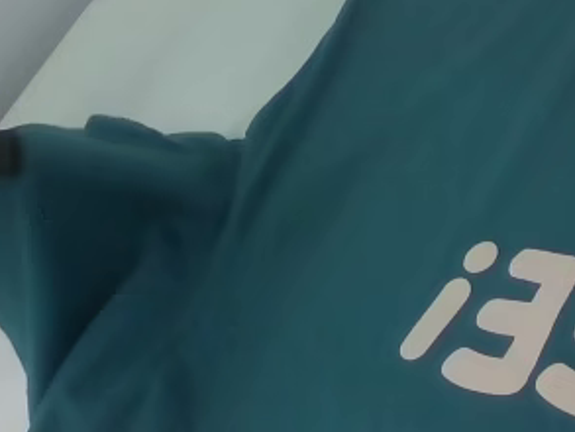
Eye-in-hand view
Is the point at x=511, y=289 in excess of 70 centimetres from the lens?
no
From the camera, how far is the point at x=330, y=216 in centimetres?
49.8
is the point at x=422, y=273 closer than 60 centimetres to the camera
yes
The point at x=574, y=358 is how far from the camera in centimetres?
36.7
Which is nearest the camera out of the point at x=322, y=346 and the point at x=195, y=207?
point at x=322, y=346
